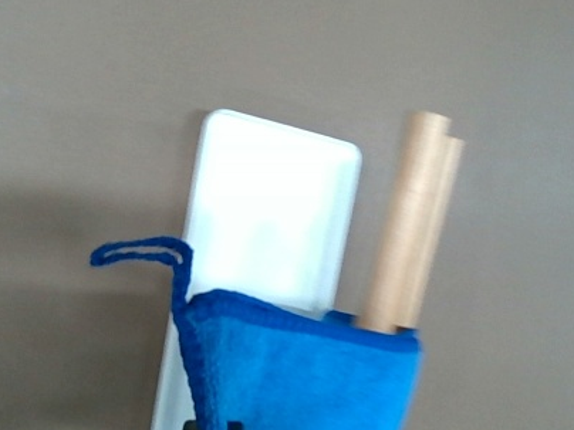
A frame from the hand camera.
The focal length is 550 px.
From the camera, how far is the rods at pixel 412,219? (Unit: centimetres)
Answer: 22.1
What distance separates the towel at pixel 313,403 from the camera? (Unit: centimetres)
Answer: 15.3
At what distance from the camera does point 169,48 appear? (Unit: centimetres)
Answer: 30.0
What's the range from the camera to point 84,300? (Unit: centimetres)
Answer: 28.6
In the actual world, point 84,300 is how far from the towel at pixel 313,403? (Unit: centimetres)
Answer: 17.7
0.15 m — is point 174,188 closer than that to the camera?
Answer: no
